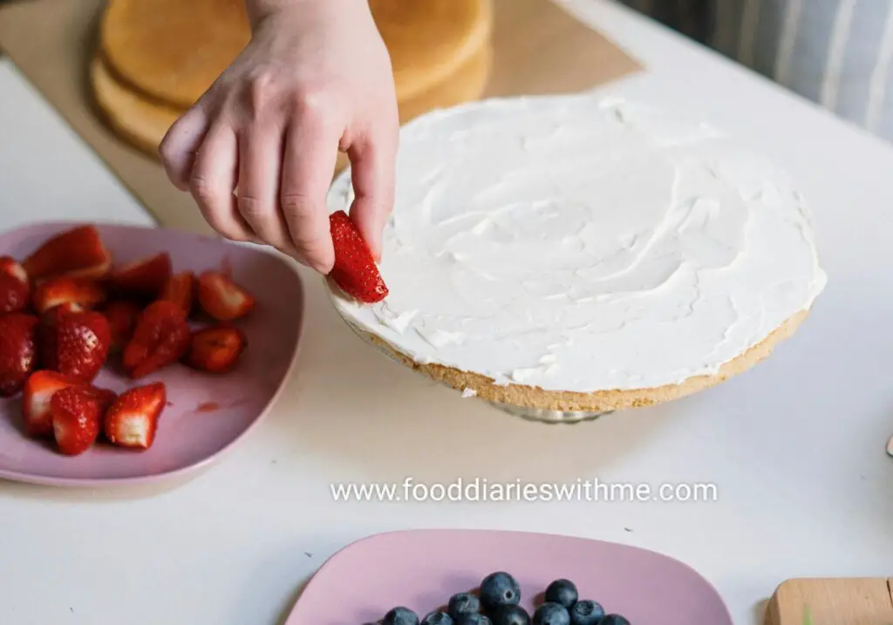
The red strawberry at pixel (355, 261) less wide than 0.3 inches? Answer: no
